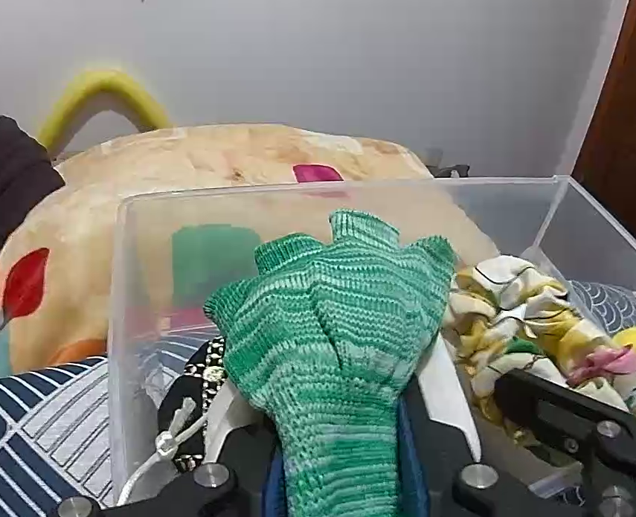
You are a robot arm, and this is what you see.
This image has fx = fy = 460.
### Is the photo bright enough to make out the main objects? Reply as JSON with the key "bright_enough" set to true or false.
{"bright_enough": true}

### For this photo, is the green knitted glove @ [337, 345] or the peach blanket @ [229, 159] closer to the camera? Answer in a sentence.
Between the green knitted glove @ [337, 345] and the peach blanket @ [229, 159], the one that comes first in depth is the green knitted glove.

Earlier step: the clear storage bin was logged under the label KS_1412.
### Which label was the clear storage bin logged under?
The clear storage bin was logged under the label KS_1412.

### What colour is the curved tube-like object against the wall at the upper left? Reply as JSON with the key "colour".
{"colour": "yellow"}

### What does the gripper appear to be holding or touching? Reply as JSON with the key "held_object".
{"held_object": "green knitted fingerless glove"}

